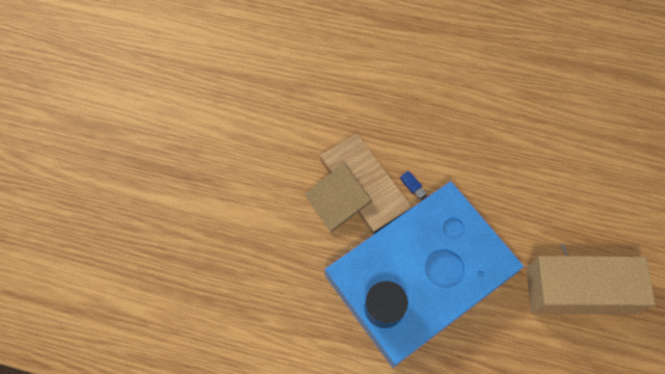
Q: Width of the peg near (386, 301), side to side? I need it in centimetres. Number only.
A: 5.2
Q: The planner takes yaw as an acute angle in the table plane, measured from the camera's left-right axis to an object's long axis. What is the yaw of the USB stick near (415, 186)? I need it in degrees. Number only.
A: 53
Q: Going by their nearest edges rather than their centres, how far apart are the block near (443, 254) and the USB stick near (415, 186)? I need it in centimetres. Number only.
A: 1.2
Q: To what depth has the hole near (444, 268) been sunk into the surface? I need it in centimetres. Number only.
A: 0.8
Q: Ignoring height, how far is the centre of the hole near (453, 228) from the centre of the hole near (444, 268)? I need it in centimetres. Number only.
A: 5.7
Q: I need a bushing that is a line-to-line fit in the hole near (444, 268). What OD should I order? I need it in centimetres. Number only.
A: 5.2
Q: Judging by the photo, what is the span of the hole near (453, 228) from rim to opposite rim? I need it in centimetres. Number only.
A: 3.0
